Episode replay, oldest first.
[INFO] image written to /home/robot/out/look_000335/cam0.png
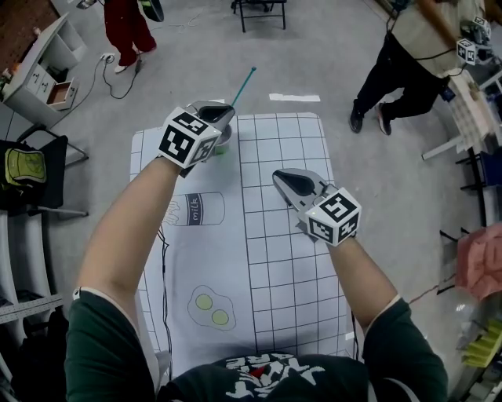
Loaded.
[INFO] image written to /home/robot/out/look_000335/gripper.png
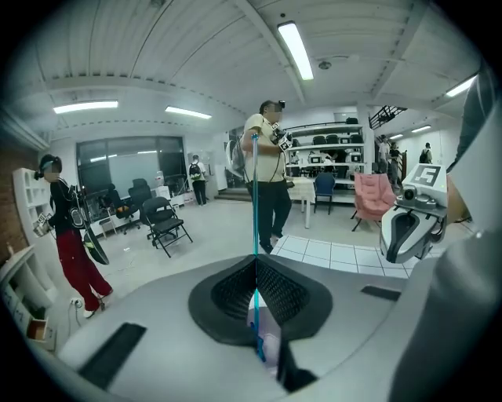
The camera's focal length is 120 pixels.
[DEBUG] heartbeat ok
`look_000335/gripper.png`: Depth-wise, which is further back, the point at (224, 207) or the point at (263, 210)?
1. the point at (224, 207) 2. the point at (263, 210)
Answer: 1
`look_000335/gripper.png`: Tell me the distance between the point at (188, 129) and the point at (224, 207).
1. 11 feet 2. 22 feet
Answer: 1
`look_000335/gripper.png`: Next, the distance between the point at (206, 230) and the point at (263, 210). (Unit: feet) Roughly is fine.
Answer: 5 feet
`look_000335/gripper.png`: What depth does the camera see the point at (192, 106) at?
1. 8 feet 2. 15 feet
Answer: 1
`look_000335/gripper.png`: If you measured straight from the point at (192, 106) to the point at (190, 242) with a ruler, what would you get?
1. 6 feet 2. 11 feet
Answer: 2
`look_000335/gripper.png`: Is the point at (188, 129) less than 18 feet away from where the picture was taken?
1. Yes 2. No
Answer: 1
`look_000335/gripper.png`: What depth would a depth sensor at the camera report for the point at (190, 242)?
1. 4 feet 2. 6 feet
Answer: 2
